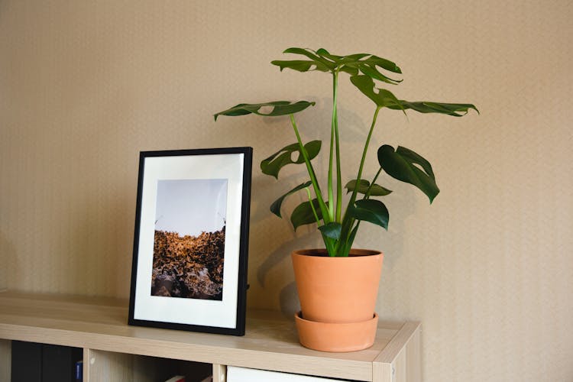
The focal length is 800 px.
From the lens, the clay plant pot near (337, 298) is about 1.3 m away.
The estimated width of the framed photograph near (192, 241) is 0.2 m.
The span of the potted plant near (325, 208) along its longest direction is 0.5 m.
Judging from the image, the framed photograph near (192, 241) is about 0.3 m long.
From one end to the other, the green leaf near (339, 64) is roughly 0.2 m.
